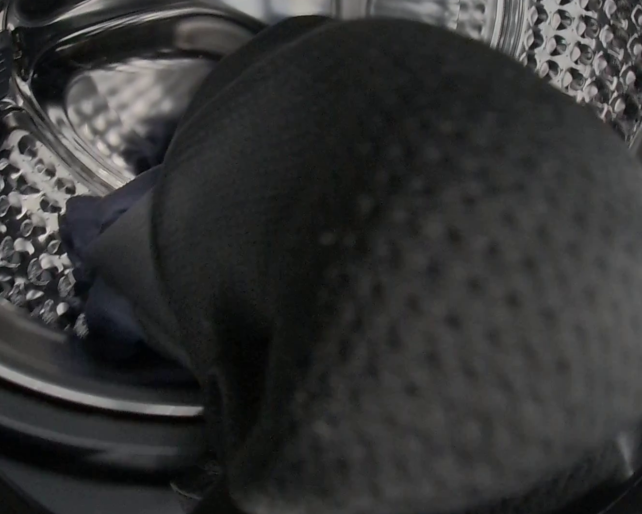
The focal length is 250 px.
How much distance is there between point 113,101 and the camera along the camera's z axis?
16.5cm

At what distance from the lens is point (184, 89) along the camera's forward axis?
17.4cm

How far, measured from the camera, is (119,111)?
0.174 meters

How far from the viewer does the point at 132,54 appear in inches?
5.45

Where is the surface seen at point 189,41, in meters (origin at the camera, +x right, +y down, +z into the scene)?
(-0.102, -0.169, 0.144)

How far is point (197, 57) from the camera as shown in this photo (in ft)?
0.510

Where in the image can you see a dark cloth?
(434, 271)

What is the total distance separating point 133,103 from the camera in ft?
0.564

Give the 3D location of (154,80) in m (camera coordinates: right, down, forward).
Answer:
(-0.142, -0.151, 0.161)

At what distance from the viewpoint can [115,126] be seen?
0.183m

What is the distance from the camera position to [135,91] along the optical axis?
0.540 feet
